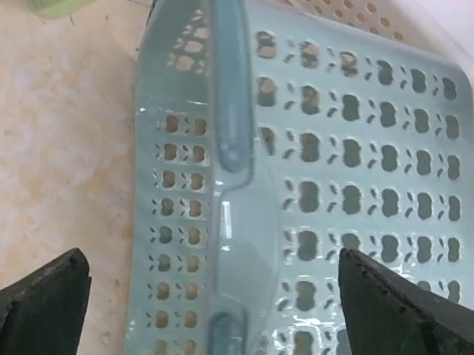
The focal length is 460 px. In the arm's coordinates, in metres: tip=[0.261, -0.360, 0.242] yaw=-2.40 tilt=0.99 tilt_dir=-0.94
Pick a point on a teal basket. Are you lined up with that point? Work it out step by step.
Teal basket: pixel (302, 137)
Going straight down, the gripper lands at: (215, 262)
Gap right in the picture ≈ 0.045 m
Gap up in the picture ≈ 0.054 m
Picture right, in the arm's axes = (cos(yaw), sin(yaw)) = (cos(-2.40), sin(-2.40)) = (-0.737, -0.675)
Picture up, in the arm's axes = (-sin(yaw), cos(yaw)) = (0.675, -0.737)
Move = gap right · picture right + gap up · picture up = 0.045 · (-0.737, -0.675) + 0.054 · (0.675, -0.737) = (0.003, -0.070) m
Target = tip + move = (0.261, -0.360) + (0.003, -0.070) = (0.264, -0.430) m
Length of the move = √(0.003² + (-0.070)²) = 0.070 m
Lined up (within 0.02 m)? 0.070 ≥ 0.02, so no
